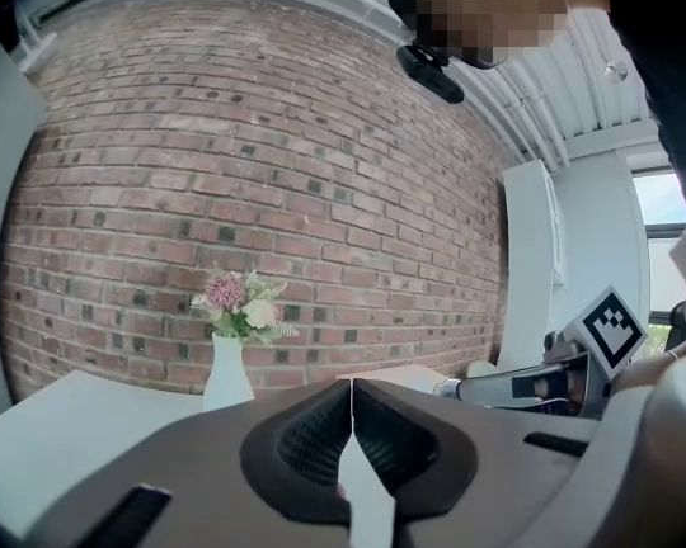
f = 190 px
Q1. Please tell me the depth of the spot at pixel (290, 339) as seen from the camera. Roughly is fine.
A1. roughly 485 mm

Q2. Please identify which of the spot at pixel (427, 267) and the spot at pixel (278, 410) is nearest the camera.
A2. the spot at pixel (278, 410)

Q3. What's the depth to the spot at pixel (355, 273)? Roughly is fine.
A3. roughly 571 mm

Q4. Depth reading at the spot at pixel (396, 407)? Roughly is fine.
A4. roughly 64 mm

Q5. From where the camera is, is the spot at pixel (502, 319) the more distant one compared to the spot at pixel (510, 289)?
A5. yep

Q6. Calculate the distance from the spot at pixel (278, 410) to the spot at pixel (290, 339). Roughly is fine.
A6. roughly 457 mm

